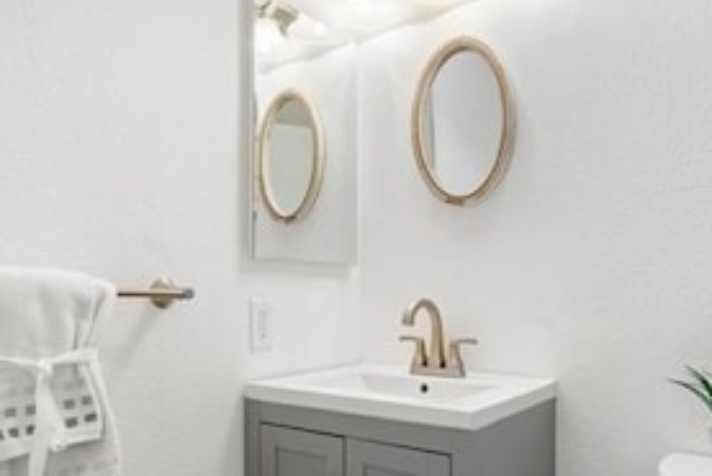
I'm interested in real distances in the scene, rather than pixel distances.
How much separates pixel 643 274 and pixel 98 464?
1.20 metres

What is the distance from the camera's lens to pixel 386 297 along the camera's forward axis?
1816 mm

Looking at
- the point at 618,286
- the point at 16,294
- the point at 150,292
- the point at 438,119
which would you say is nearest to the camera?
the point at 16,294

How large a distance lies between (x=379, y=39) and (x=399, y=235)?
600 millimetres

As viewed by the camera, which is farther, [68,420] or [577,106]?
[577,106]

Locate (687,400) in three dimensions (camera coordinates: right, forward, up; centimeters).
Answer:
(73, 131, -36)

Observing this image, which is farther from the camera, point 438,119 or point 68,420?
point 438,119

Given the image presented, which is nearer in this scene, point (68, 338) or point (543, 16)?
point (68, 338)

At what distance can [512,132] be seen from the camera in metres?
1.61

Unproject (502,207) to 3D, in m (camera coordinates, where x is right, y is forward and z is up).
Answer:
(0.39, 1.62, 0.07)

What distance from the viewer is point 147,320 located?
1277 mm

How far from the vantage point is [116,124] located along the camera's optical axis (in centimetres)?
127

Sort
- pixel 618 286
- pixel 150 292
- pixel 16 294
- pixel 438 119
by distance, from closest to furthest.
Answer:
pixel 16 294 < pixel 150 292 < pixel 618 286 < pixel 438 119

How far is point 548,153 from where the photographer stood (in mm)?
1564

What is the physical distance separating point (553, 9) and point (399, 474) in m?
1.19

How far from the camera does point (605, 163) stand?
1.48m

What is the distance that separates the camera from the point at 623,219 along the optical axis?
1.44 meters

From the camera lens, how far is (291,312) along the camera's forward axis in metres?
1.64

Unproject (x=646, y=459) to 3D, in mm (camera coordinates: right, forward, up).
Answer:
(659, 1338, -506)

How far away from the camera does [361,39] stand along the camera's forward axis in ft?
6.37

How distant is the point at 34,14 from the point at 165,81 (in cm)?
28

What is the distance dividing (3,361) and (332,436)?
67cm

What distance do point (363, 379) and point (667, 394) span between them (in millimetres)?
776
